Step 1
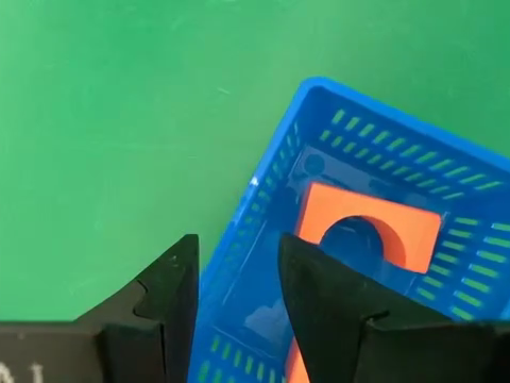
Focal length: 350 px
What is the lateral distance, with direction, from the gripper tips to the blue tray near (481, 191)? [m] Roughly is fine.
right 0.11 meters
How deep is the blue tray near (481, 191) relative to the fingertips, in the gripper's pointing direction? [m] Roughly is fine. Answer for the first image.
about 0.05 meters
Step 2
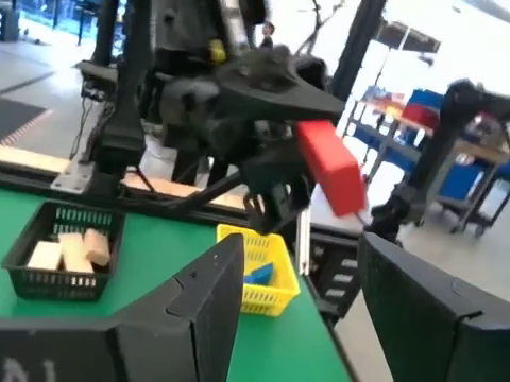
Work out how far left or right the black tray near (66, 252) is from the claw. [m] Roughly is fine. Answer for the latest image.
left 0.27 meters
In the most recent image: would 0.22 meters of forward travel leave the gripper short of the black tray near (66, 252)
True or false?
true
